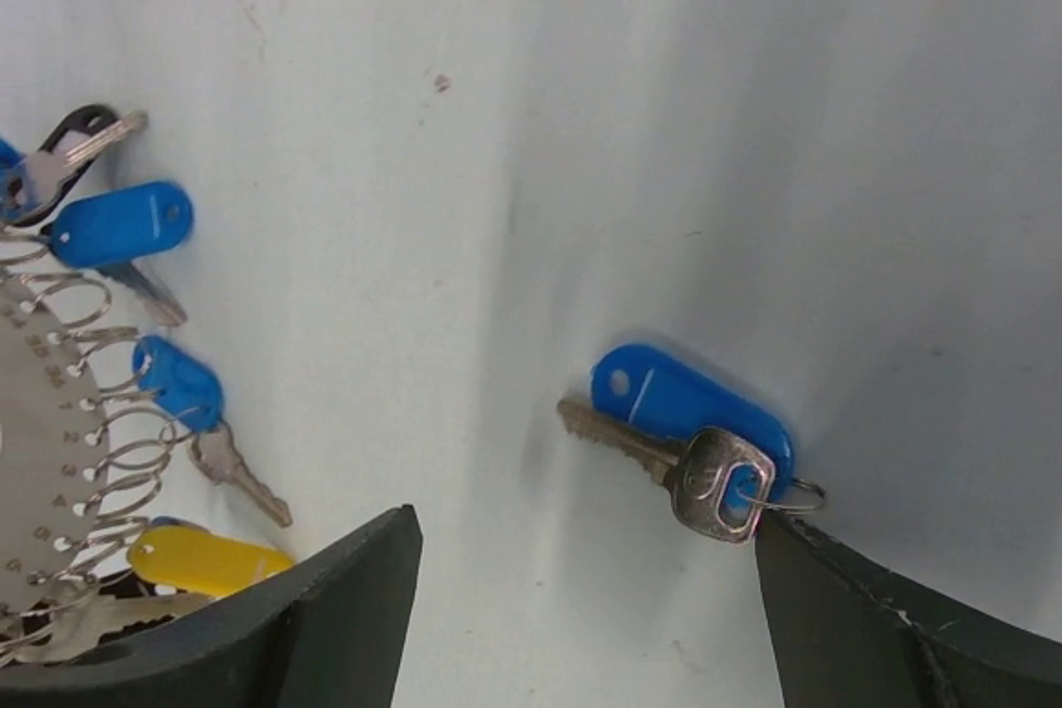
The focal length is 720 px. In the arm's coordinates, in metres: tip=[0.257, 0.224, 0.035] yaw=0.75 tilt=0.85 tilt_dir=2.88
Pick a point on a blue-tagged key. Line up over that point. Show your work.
Blue-tagged key: pixel (695, 439)
Spot straight below the gripper: (638, 498)
Error right in the picture ≈ 0.017 m
Error up in the picture ≈ 0.017 m
Picture right, in the arm's axes = (cos(yaw), sin(yaw)) = (cos(0.75), sin(0.75)) = (0.732, 0.682)
Picture up, in the arm's axes = (-sin(yaw), cos(yaw)) = (-0.682, 0.732)
Move = error right · picture right + error up · picture up = 0.017 · (0.732, 0.682) + 0.017 · (-0.682, 0.732) = (0.001, 0.024) m
Target = tip + move = (0.257, 0.224) + (0.001, 0.024) = (0.258, 0.248) m
Length of the move = √(0.001² + 0.024²) = 0.024 m
Already lined up (within 0.02 m)? 0.024 ≥ 0.02, so no
